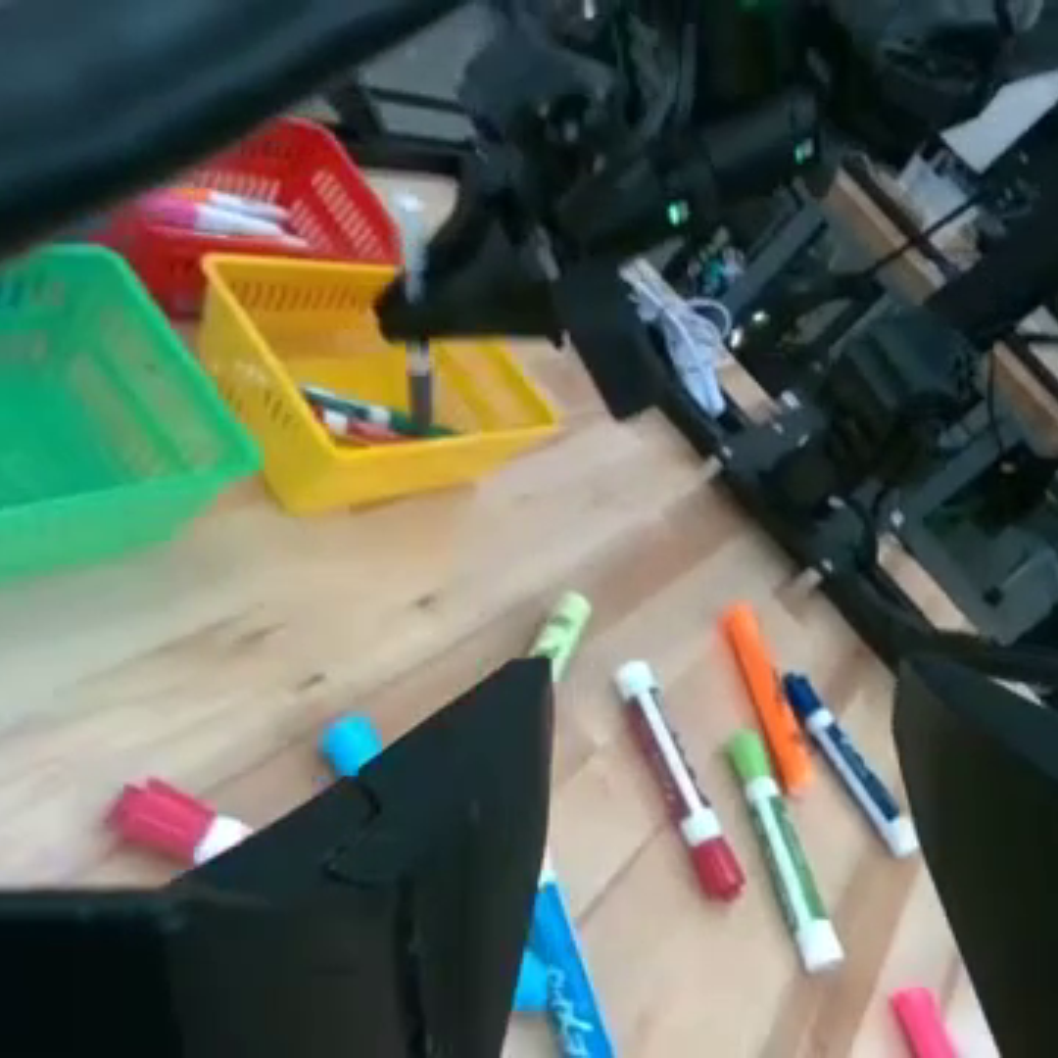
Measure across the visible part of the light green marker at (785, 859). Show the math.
Actual span ≈ 11.8 cm
Edges: (740, 736), (826, 967)
Span in the image = √((826 - 740)² + (967 - 736)²) = 246 px
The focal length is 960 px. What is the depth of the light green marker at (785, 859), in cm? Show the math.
Depth = focal length · actual span / span in the image = 960 · 11.8 / 246 = 46.0 cm
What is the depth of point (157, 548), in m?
0.361
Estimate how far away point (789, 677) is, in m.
0.570
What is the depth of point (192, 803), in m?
0.295
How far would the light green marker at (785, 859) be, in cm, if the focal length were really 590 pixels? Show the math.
Depth = focal length · actual span / span in the image = 590 · 11.8 / 246 = 28.3 cm
